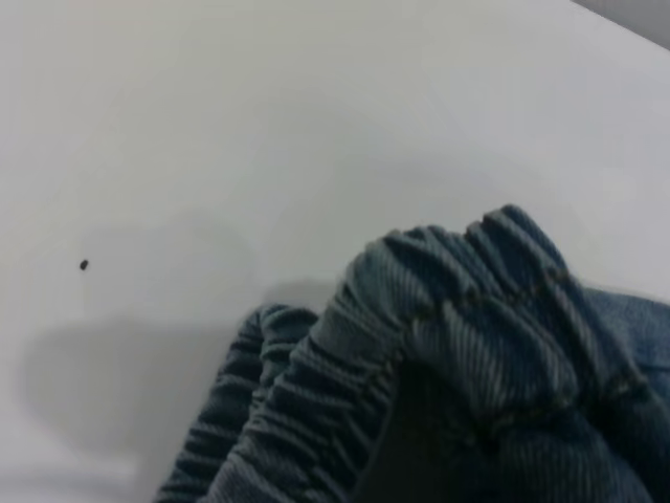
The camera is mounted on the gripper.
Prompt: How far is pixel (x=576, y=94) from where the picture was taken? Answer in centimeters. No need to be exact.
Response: 24 centimeters

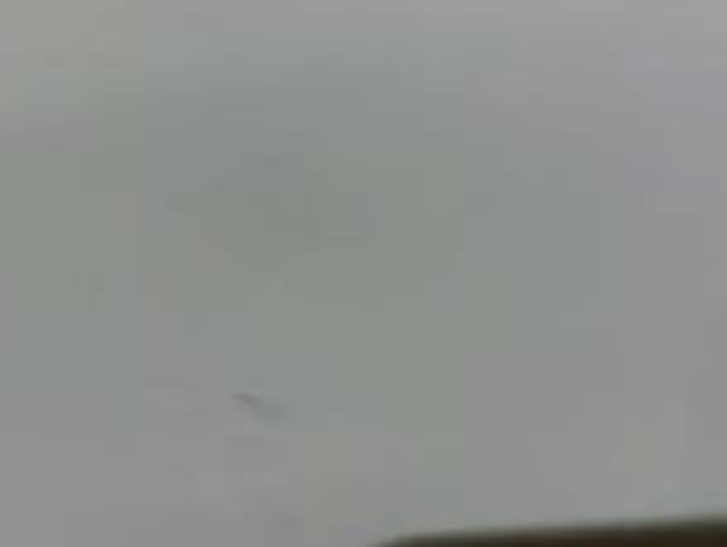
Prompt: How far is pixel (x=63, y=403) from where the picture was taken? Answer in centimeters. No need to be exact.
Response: 37 centimeters

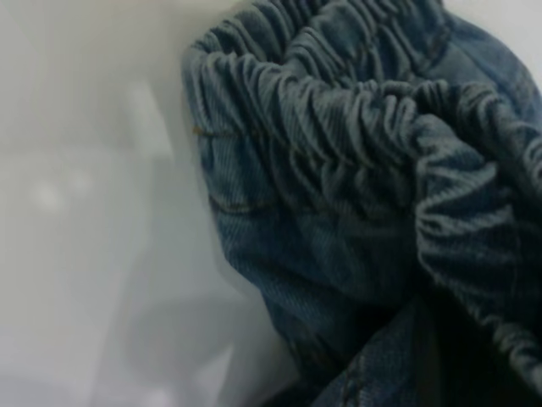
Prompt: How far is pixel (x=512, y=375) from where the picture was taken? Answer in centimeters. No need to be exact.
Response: 10 centimeters

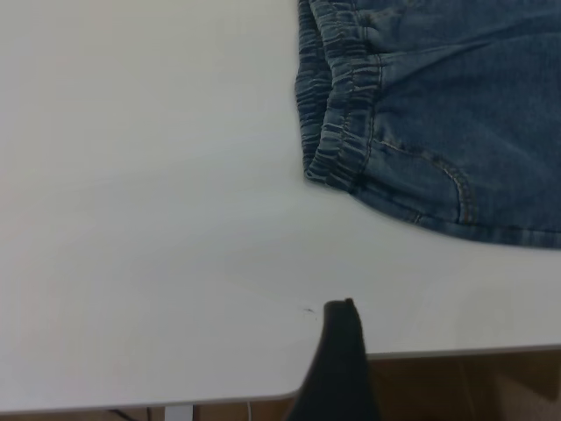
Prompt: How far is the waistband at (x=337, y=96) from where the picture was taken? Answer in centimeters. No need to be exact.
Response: 46 centimeters

